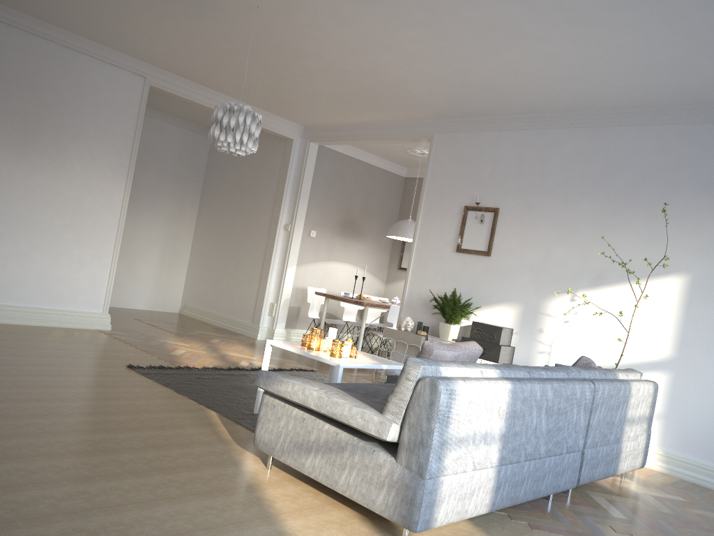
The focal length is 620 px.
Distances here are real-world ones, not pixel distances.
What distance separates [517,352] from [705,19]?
9.98 feet

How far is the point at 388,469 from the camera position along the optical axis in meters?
2.50

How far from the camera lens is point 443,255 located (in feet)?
20.6

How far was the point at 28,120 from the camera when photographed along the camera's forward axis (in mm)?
5718

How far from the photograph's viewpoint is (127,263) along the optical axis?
8643mm

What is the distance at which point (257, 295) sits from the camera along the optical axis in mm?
8065

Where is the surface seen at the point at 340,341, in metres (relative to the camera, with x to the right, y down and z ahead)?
(-0.10, 0.41, 3.95)

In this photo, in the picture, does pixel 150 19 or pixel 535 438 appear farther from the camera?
pixel 150 19

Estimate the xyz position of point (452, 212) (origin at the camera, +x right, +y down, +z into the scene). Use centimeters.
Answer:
(96, -66, 627)

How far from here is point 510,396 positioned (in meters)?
2.77

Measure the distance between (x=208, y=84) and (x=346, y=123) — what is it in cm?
162

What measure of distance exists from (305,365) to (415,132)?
278 cm

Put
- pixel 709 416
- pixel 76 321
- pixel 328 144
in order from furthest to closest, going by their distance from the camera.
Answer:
pixel 328 144 > pixel 76 321 > pixel 709 416

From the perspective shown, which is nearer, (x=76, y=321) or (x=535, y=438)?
(x=535, y=438)

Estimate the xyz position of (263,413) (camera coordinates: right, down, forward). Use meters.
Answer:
(-0.47, 0.68, 3.08)

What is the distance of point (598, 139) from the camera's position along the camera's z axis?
5311mm

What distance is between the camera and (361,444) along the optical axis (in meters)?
2.63

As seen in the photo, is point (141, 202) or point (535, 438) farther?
point (141, 202)

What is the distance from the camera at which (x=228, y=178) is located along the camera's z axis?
8871mm

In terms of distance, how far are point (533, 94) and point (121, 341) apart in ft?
14.4

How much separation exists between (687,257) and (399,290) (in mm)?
5039

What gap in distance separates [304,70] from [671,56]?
3.04m

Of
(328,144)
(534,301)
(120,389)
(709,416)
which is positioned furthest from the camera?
(328,144)
